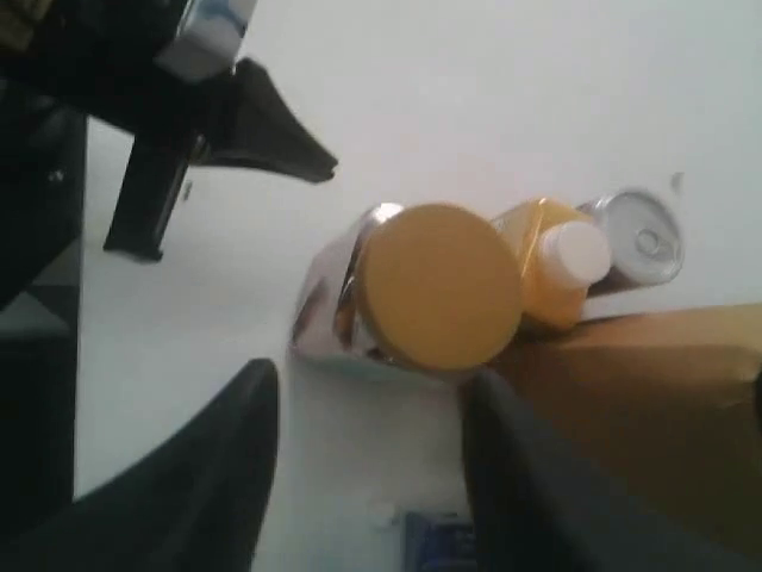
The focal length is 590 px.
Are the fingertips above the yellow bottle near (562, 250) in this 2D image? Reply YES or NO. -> NO.
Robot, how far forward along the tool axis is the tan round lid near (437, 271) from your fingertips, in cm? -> It's 17.9 centimeters.
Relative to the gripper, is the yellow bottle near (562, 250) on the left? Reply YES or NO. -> NO
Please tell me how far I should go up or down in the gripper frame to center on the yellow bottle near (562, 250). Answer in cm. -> Go 4.3 centimeters down.
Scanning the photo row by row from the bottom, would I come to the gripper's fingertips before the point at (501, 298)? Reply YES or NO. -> YES.
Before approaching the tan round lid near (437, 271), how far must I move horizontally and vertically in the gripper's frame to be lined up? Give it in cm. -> Go 3.2 centimeters right and 3.9 centimeters down.
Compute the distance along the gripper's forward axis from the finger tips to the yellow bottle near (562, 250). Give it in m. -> About 0.221 meters.
